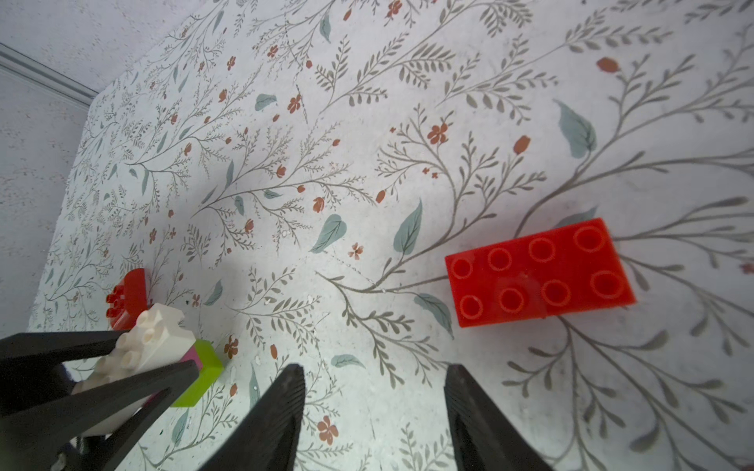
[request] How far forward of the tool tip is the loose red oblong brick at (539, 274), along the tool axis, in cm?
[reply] Still 2.7 cm.
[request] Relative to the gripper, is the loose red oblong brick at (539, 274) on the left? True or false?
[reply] false
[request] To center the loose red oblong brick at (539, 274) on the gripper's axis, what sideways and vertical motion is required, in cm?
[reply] Shift 6.7 cm to the right and 2.4 cm up.
